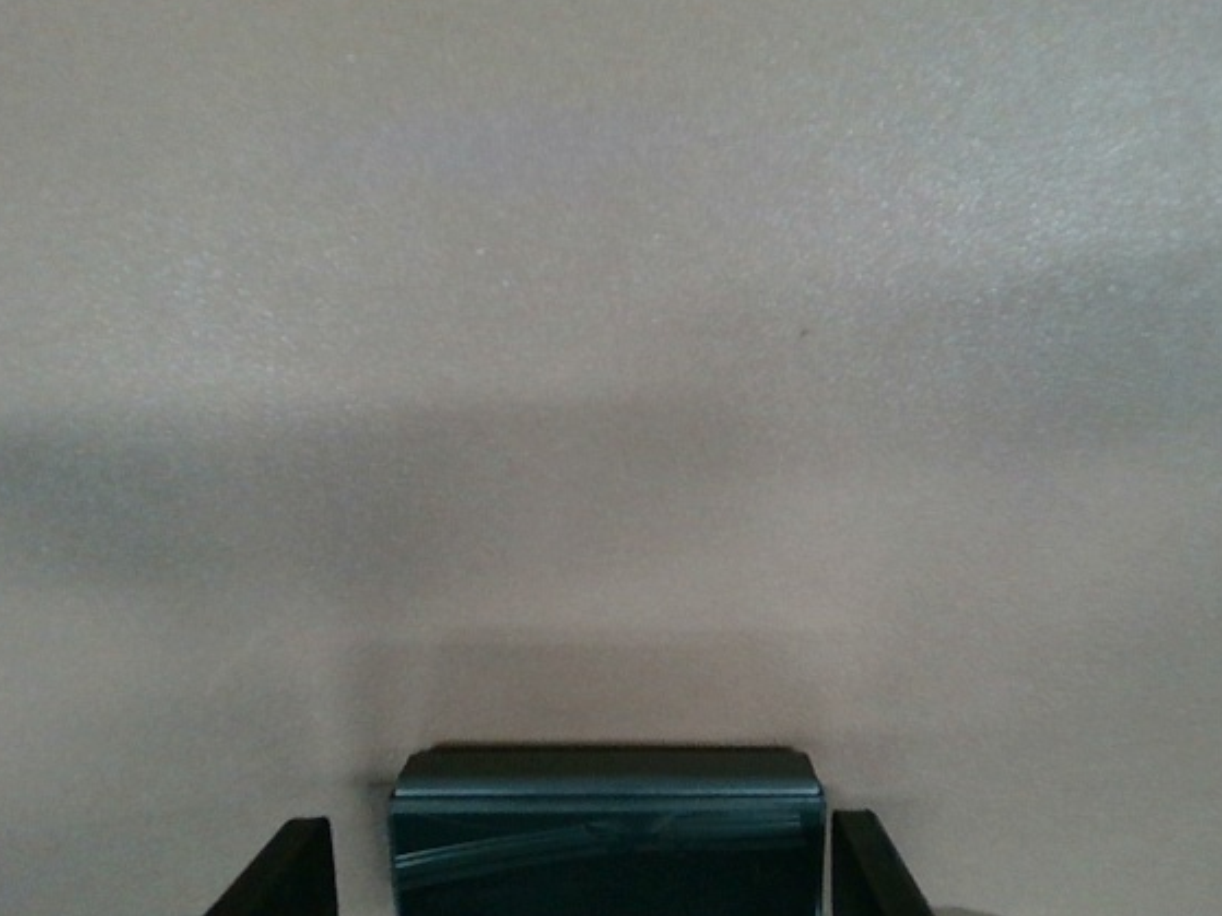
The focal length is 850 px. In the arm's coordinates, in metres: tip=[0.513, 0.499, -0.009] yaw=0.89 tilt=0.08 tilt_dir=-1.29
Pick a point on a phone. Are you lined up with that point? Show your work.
Phone: pixel (608, 890)
Going straight down, the gripper lands at: (583, 829)
Offset right in the image: about 0.007 m
Offset up in the image: about 0.004 m
Image right, in the arm's axes = (cos(yaw), sin(yaw)) = (cos(0.89), sin(0.89)) = (0.629, 0.777)
Image up, in the arm's axes = (-sin(yaw), cos(yaw)) = (-0.777, 0.629)
Move = offset right * image right + offset up * image up = 0.007 * (0.629, 0.777) + 0.004 * (-0.777, 0.629) = (0.001, 0.008) m
Goal = tip + move = (0.513, 0.499) + (0.001, 0.008) = (0.514, 0.507) m
Distance to move = sqrt(0.001^2 + 0.008^2) = 0.008 m
Lined up (within 0.02 m)? 0.008 < 0.02, so yes
